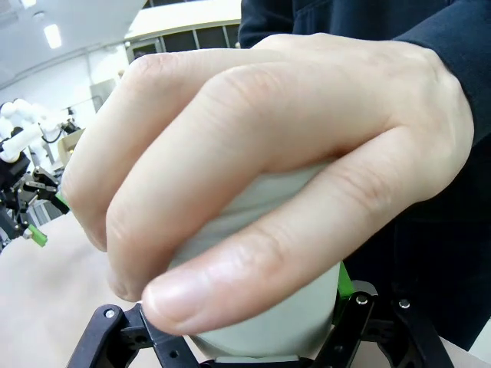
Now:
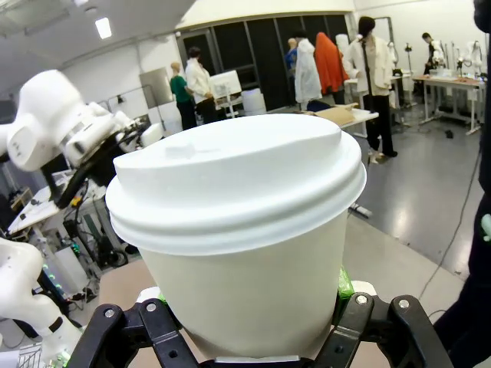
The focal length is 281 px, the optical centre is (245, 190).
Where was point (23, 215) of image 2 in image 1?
out of view
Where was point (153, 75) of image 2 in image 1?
[102, 86]
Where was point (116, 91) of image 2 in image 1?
[66, 103]
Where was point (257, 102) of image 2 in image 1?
hidden
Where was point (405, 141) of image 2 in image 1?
hidden
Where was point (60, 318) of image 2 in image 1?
out of view
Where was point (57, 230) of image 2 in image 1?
out of view
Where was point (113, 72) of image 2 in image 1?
[64, 84]
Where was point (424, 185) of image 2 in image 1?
hidden
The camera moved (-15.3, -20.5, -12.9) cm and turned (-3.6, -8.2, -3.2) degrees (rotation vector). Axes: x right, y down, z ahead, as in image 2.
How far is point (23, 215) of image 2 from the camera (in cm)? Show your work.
Same point in image 1: out of view, so can't triangulate
Depth by eye ≈ 189.7 cm
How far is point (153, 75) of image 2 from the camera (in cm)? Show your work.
Same point in image 1: (102, 86)
Lens distortion: too large to triangulate
Depth by eye ≈ 559.9 cm
